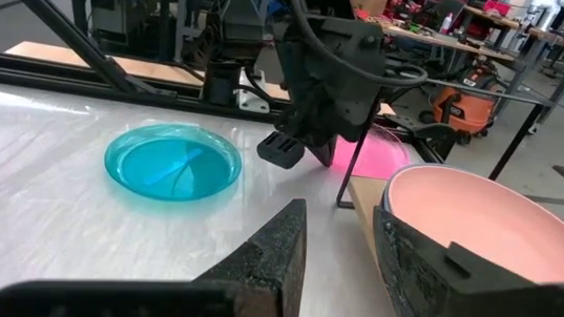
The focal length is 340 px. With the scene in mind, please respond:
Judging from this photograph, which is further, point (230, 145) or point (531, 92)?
point (531, 92)

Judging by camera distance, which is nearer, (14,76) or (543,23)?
(14,76)

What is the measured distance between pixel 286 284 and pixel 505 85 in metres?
3.62

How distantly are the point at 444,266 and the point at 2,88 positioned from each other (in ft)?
1.95

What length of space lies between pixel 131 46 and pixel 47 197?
2445 mm

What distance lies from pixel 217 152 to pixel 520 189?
2.56 metres

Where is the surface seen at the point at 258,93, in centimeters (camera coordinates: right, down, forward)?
(-3.8, -10.9, 57.0)

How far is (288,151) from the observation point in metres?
0.39

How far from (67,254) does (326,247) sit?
0.24 meters

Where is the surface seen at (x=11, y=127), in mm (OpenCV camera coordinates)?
(-317, -37, 413)

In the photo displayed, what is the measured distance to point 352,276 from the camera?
33.5 centimetres

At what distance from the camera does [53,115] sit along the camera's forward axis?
0.45 m

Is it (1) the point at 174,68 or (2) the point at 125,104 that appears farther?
(1) the point at 174,68

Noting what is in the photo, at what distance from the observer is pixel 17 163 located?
0.37 metres

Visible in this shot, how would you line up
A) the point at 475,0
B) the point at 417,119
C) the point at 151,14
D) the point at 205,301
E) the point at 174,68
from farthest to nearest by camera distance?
the point at 475,0
the point at 417,119
the point at 151,14
the point at 174,68
the point at 205,301

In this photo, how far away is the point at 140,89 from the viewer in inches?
20.40

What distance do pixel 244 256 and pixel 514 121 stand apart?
4189 mm

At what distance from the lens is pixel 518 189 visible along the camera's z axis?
7.466ft

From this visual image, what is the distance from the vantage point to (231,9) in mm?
459

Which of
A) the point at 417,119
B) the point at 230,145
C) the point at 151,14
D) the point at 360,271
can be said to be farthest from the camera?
the point at 417,119

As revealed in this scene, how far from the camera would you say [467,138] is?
9.035 feet

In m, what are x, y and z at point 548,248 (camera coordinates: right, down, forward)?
(0.257, 0.087, 0.309)

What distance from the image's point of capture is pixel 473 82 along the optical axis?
2669 millimetres
